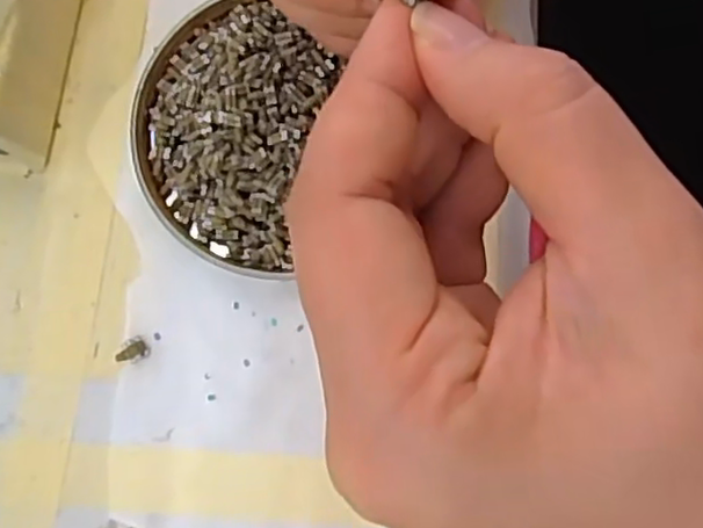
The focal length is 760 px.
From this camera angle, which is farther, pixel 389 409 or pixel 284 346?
pixel 284 346

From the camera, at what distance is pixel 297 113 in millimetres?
198

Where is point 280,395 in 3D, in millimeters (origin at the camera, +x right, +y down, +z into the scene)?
(-18, 32, 199)

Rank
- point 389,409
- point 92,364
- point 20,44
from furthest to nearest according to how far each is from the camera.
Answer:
point 92,364, point 20,44, point 389,409

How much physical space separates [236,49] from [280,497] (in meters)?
0.11

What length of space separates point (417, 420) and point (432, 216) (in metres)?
0.06

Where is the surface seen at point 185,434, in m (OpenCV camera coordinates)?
(-0.041, 0.041, 0.200)

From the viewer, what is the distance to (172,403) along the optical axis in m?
0.20

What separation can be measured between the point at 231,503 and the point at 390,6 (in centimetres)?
12.8

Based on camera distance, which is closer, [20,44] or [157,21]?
[20,44]

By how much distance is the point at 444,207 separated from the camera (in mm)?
157

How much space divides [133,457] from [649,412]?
13.3 cm

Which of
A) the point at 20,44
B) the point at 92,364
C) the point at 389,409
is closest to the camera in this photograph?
the point at 389,409

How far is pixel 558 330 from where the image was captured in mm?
121

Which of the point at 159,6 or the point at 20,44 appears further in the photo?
the point at 159,6

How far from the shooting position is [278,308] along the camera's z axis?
7.97 inches

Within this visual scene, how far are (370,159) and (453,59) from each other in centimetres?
2.3

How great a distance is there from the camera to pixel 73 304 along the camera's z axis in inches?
8.07

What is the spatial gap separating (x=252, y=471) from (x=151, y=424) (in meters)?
0.03

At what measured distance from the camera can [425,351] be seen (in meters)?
0.11

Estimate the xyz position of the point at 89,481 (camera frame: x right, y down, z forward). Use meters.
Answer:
(-0.065, 0.052, 0.201)

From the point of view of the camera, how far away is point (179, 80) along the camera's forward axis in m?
0.20

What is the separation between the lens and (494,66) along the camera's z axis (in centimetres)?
12.2
